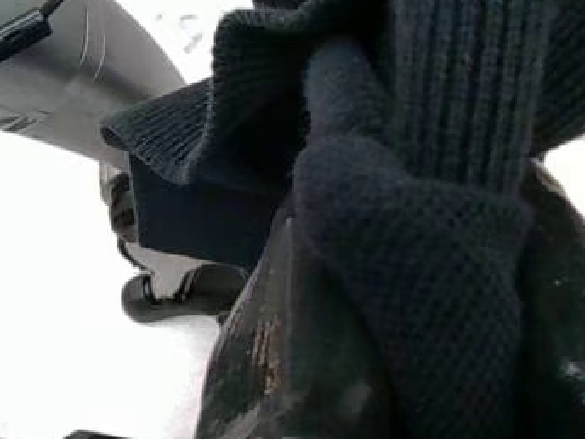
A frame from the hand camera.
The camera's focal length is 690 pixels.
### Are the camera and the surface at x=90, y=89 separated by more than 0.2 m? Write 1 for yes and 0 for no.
1

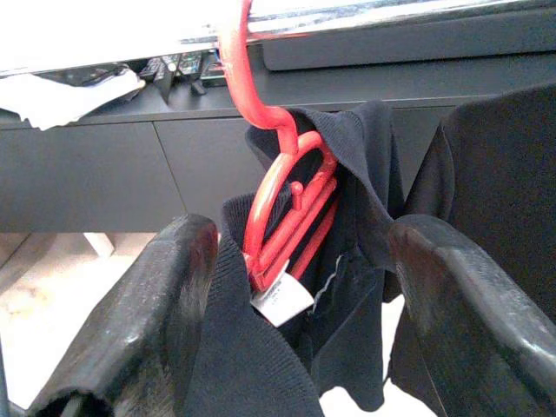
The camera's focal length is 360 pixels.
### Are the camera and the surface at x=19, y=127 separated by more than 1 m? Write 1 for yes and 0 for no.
0

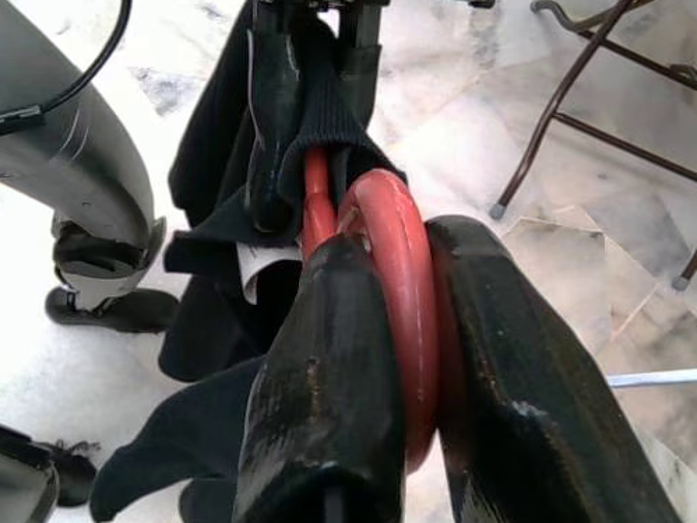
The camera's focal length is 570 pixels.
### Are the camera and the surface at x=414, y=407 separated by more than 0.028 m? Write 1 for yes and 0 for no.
1

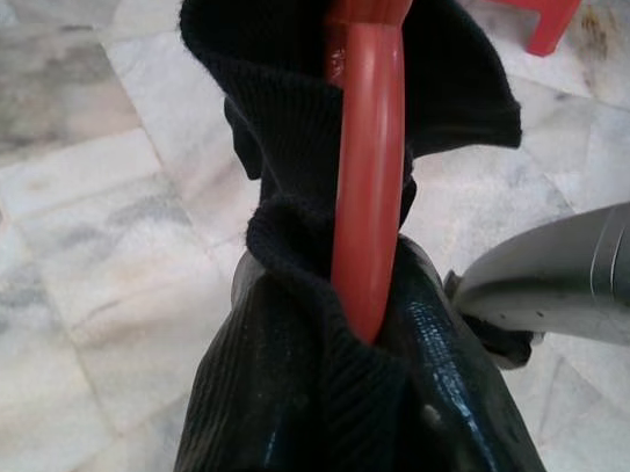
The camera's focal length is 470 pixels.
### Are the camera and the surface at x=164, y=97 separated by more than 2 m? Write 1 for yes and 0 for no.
0

